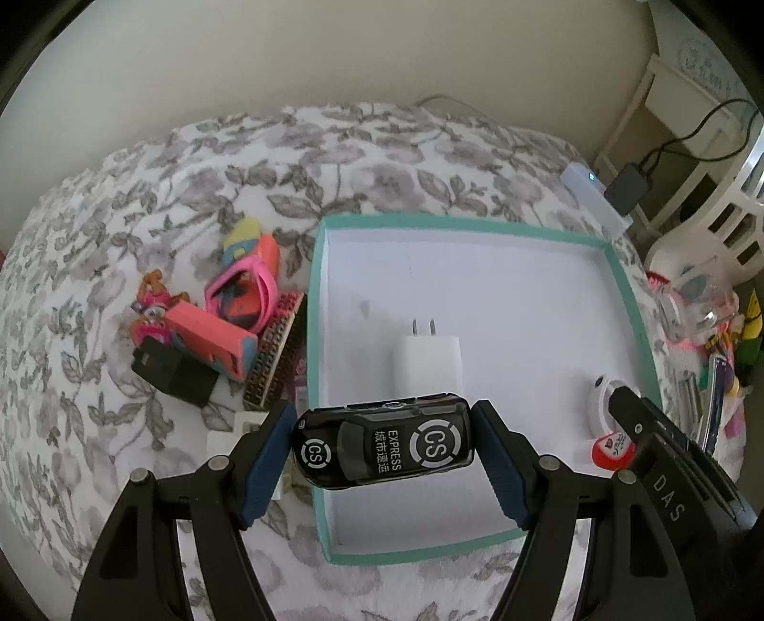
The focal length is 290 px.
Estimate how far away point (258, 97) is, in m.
0.333
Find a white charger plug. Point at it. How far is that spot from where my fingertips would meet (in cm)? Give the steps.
Where the fingertips would meet: pixel (380, 405), depth: about 13.1 cm
White charger plug: pixel (428, 366), depth: about 17.3 cm
Ahead = object depth - fingertip depth = 17.3 - 13.1 = 4.2 cm
Right of the fingertips: about 2.9 cm
Down from the fingertips: about -1.2 cm
Distance = sqrt(ahead^2 + right^2 + down^2) = sqrt(4.2^2 + 2.9^2 + (-1.2)^2) = 5.2 cm
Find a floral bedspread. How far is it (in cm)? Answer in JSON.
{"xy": [143, 201], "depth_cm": 25.8}
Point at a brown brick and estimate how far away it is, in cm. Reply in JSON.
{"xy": [274, 350], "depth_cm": 18.1}
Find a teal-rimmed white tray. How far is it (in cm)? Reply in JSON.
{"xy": [315, 306], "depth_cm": 18.6}
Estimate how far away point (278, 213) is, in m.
0.251
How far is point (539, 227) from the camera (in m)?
0.227
